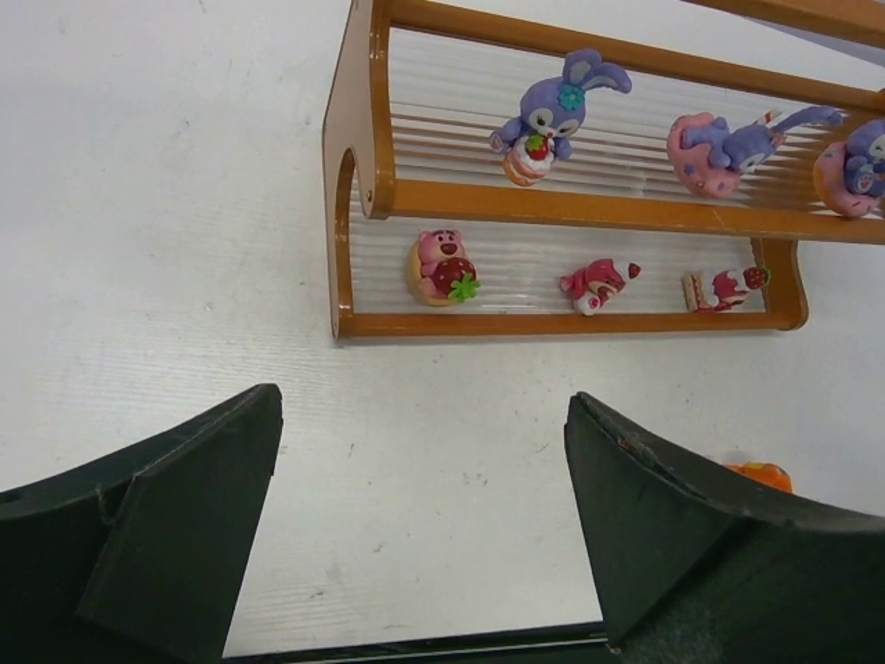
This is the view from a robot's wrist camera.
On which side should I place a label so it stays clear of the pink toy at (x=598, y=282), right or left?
left
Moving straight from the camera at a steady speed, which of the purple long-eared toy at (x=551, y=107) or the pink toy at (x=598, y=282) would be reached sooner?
the purple long-eared toy
